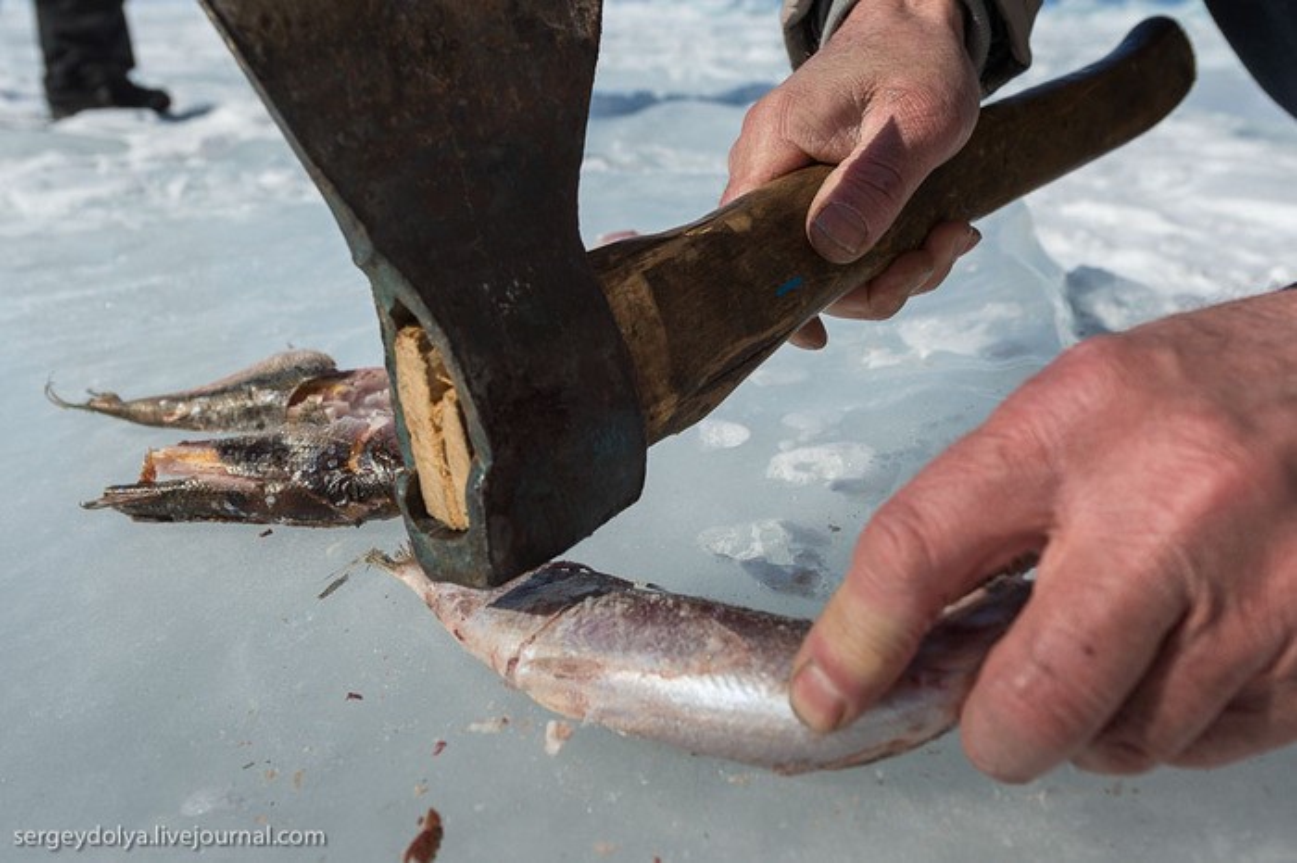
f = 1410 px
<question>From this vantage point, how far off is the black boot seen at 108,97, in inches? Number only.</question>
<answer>113</answer>
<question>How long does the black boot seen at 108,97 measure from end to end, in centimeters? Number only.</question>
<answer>24</answer>
